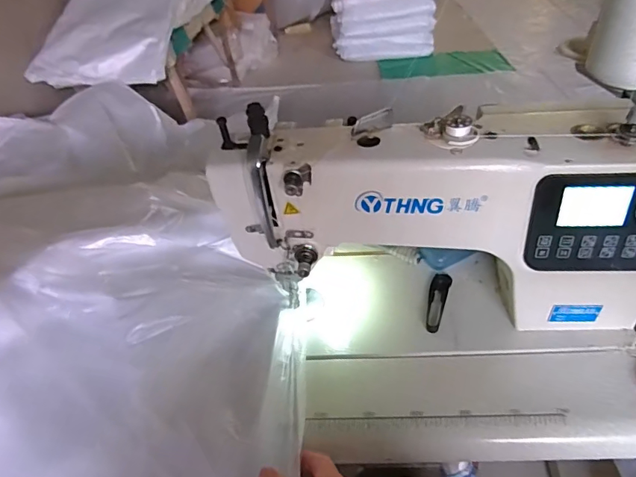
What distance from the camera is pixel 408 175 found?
0.435 meters

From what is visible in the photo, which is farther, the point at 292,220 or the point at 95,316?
the point at 95,316

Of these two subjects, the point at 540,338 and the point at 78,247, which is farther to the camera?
the point at 78,247

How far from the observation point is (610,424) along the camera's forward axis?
0.440 metres

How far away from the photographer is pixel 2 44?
1.965m

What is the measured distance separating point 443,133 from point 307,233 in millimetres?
162

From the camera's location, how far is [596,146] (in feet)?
1.345

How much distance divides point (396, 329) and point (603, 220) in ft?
0.856

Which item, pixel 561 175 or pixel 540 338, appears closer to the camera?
pixel 561 175

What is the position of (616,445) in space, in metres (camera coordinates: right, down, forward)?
(0.309, 0.213, 0.435)

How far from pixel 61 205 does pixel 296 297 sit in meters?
0.309

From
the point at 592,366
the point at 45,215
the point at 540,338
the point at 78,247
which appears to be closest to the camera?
the point at 592,366

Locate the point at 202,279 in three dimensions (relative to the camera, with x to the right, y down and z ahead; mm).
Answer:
(-127, 50, 559)

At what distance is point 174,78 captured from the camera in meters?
2.186

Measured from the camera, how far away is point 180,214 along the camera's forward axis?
60.7 cm

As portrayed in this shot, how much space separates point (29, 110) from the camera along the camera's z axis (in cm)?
208.4

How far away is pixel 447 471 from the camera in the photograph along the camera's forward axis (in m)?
0.603

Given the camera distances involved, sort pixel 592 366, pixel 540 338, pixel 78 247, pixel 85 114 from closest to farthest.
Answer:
pixel 592 366, pixel 540 338, pixel 78 247, pixel 85 114

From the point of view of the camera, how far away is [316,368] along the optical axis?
1.775 ft

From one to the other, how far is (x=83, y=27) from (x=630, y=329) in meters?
2.341

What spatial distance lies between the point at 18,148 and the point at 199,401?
1.478 meters

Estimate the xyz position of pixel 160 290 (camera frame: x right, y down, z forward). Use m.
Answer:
(-0.171, 0.061, 0.553)

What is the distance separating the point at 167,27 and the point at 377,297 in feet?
5.920
